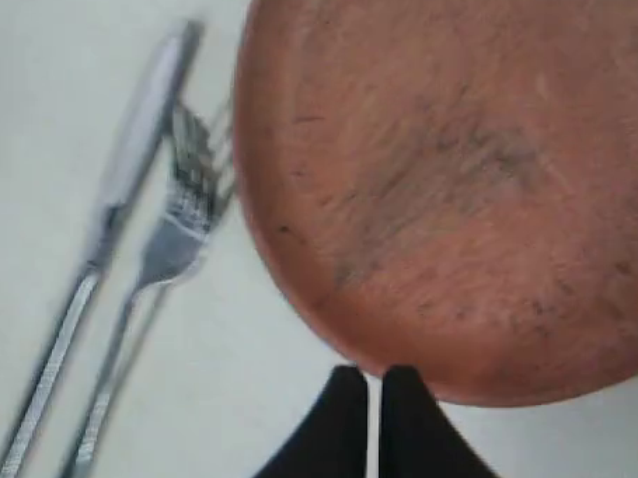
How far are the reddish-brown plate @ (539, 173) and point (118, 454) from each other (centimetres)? Measured in 3D, the distance from the reddish-brown plate @ (539, 173) to point (118, 454) is 18.8 centimetres.
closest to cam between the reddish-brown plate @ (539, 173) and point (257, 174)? In the depth comparison of the reddish-brown plate @ (539, 173) and point (257, 174), the closer one is the reddish-brown plate @ (539, 173).
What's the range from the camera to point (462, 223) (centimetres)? Seen from the camera, point (462, 223) lies at a depth of 18.2 centimetres.
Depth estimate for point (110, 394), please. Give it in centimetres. The distance from the camera to point (110, 394) is 26.6 centimetres.
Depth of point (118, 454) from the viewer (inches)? In camera coordinates, point (118, 454) has a depth of 10.4 inches.
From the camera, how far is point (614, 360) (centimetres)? In this image, the depth of point (614, 360) is roughly 15.8 centimetres.
